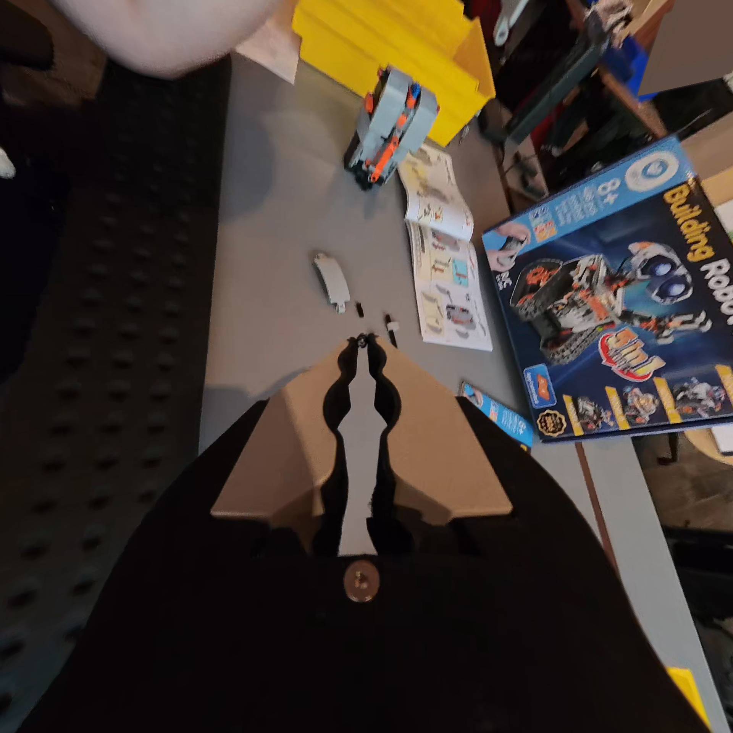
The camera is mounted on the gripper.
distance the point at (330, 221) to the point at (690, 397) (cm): 42.7
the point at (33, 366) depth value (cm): 18.6
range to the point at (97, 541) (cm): 17.6
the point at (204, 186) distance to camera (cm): 28.0
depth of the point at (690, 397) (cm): 31.1
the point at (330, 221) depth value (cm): 36.6
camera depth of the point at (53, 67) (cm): 31.1
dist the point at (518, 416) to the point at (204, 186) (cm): 43.7
